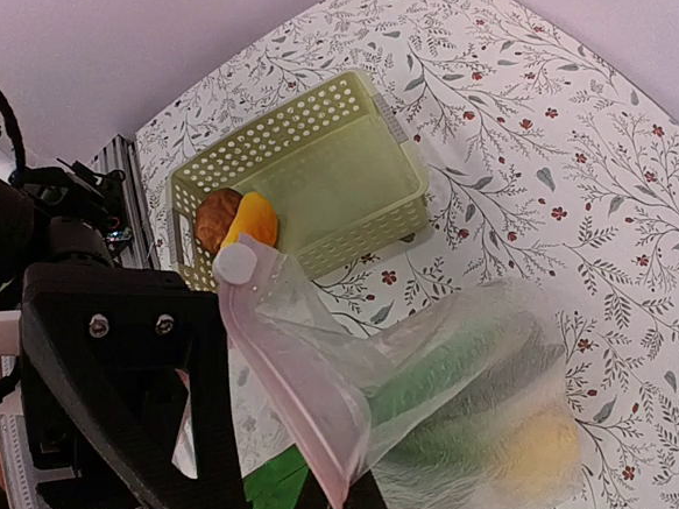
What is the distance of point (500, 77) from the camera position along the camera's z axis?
47.3cm

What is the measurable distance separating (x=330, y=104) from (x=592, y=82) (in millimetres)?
357

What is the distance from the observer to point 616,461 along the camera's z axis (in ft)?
0.901

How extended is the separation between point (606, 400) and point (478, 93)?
39.7 cm

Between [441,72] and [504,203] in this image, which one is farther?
[441,72]

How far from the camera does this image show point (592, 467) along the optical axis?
28.2cm

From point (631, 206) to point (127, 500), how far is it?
1.623 ft

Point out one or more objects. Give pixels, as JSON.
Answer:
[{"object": "pinkish zipper", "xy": [297, 377]}, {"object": "cucumber", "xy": [454, 367]}]

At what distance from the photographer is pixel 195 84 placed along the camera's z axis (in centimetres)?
76.3

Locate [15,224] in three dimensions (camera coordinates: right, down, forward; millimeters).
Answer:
(-150, -14, 141)

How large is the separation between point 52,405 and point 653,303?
46.7 cm

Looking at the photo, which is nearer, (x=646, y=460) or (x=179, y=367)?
(x=179, y=367)

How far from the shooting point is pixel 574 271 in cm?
35.6

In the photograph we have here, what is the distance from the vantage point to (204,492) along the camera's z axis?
77mm

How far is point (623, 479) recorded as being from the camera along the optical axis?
26.5 centimetres

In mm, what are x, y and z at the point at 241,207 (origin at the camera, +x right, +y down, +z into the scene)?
(-116, -55, 460)

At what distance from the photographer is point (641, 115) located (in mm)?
382

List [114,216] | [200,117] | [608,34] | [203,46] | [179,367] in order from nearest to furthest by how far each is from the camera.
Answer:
[179,367] → [608,34] → [114,216] → [200,117] → [203,46]
